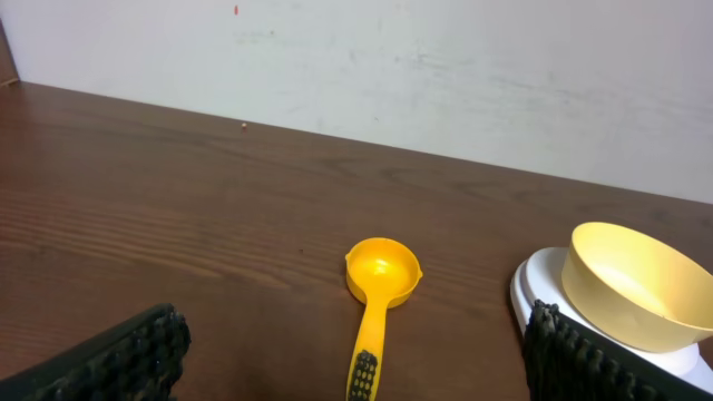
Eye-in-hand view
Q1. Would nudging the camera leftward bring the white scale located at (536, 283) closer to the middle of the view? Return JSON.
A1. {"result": "no"}

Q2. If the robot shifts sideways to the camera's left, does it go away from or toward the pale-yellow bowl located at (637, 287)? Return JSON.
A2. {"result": "away from"}

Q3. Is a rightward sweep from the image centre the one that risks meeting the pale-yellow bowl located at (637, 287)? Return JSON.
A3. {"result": "yes"}

